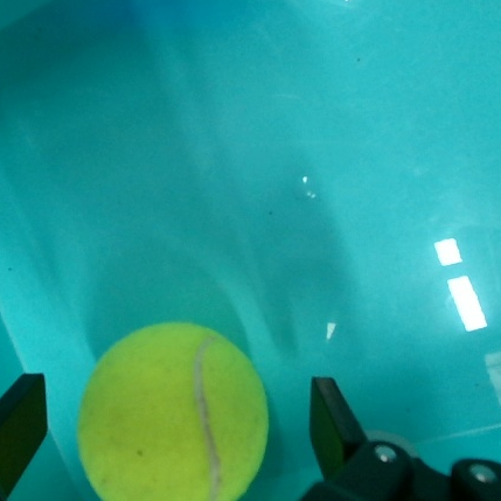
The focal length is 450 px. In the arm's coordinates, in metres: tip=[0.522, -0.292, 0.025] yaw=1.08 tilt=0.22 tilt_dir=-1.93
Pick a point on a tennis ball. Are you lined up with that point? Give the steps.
Tennis ball: at (174, 413)
Where the gripper would land: (182, 386)
Offset right in the image ≈ 0.004 m
Offset up in the image ≈ 0.005 m (measured parallel to the ground, though from here the point appears below the landing spot)
Image right, in the arm's axes = (cos(yaw), sin(yaw)) = (cos(1.08), sin(1.08)) = (0.471, 0.882)
Image up, in the arm's axes = (-sin(yaw), cos(yaw)) = (-0.882, 0.471)
Move = offset right * image right + offset up * image up = 0.004 * (0.471, 0.882) + 0.005 * (-0.882, 0.471) = (-0.003, 0.006) m
Goal = tip + move = (0.522, -0.292) + (-0.003, 0.006) = (0.519, -0.286) m
Length of the move = sqrt((-0.003)^2 + 0.006^2) = 0.007 m
Lined up (within 0.02 m)? 0.007 < 0.02, so yes
